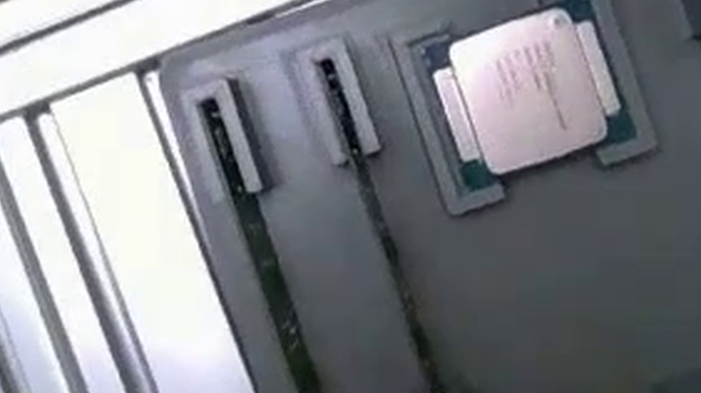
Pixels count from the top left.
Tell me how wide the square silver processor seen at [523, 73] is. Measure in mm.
Around 39 millimetres, I'd say.

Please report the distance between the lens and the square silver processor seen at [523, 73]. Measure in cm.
Around 28.7 centimetres.

